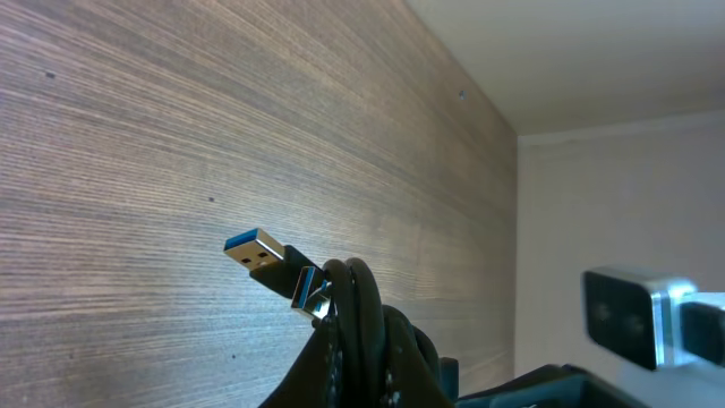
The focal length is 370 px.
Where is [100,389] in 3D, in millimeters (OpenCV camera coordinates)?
(-145, 102, 201)

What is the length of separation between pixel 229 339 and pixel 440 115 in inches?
16.89

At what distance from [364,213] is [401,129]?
0.134m

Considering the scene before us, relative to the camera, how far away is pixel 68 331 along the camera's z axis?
190 millimetres

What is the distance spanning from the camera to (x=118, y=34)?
21.4cm

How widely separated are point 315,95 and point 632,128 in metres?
0.748

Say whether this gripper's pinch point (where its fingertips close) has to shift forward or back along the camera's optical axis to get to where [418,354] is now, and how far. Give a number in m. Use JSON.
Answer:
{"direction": "back", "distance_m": 0.023}

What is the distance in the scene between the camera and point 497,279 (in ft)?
2.422

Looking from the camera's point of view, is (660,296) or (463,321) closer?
(660,296)

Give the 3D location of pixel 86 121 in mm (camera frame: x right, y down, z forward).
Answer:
(-152, -46, 200)

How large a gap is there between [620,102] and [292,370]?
2.780ft

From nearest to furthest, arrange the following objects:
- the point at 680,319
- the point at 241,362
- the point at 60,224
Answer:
the point at 680,319 < the point at 60,224 < the point at 241,362

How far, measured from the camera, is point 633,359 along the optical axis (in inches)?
6.93

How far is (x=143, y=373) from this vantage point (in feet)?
0.715

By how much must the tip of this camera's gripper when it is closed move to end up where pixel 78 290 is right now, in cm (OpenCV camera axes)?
(-15.1, 1.2, 9.9)

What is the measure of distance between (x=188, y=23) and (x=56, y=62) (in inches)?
3.41

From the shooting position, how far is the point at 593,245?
2.536 ft

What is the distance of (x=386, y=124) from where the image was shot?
44.0 cm

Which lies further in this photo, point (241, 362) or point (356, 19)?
point (356, 19)

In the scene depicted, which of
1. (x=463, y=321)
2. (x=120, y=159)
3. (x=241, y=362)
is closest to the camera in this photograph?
(x=120, y=159)

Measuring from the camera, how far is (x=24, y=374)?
17.7 cm

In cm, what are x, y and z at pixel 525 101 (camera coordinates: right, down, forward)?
(32.4, -20.8, 73.2)

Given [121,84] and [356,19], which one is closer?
[121,84]

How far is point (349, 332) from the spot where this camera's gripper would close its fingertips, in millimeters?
13

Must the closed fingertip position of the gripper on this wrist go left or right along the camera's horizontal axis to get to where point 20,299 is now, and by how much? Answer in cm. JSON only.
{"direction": "left", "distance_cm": 16.5}

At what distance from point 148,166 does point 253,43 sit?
0.428ft

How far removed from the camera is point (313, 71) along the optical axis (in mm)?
342
